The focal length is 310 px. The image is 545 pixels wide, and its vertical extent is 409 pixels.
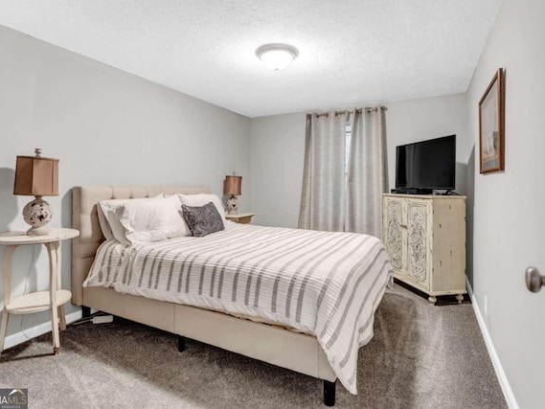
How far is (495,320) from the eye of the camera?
208 centimetres

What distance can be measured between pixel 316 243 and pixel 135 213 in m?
1.58

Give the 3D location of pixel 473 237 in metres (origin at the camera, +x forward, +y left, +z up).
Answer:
(3.07, -1.98, -0.32)

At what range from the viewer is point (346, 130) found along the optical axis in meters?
4.56

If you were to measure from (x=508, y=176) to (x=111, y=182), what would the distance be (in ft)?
10.4

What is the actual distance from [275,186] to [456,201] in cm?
270

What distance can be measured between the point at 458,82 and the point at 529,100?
2434mm

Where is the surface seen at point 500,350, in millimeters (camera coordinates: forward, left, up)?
(1914, -1401, -894)

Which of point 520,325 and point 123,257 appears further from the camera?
point 123,257

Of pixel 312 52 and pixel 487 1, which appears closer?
pixel 487 1

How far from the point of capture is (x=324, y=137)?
185 inches

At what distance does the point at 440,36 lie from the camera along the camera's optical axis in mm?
2459

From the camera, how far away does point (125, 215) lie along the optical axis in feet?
8.61

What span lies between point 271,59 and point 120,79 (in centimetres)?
157

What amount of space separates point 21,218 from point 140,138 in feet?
4.40

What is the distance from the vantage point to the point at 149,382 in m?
1.88

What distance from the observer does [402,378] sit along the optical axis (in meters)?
1.89

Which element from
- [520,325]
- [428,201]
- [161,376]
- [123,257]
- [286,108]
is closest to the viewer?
[520,325]

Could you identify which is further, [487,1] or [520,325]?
[487,1]

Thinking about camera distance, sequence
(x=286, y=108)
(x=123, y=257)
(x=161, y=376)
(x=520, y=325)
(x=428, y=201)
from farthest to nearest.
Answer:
(x=286, y=108)
(x=428, y=201)
(x=123, y=257)
(x=161, y=376)
(x=520, y=325)

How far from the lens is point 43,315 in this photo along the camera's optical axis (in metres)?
2.56

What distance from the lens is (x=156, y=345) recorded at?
7.64ft

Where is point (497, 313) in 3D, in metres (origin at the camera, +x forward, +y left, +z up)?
(2.03, -1.47, -0.71)
